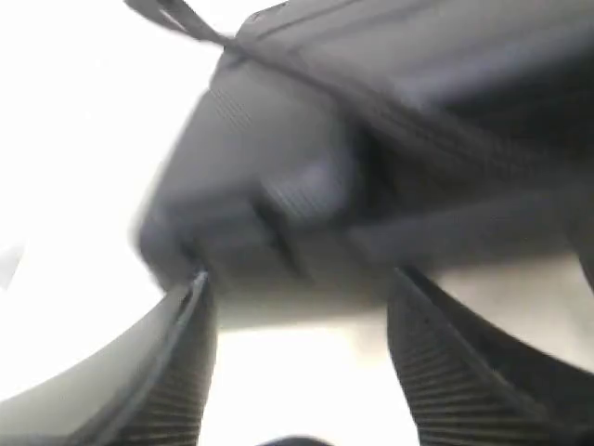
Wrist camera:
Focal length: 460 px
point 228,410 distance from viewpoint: 10.8 in.
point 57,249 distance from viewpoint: 14.4 in.
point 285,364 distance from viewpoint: 10.6 in.
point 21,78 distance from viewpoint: 14.1 in.
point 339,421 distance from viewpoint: 9.8 in.
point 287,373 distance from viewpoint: 10.5 in.
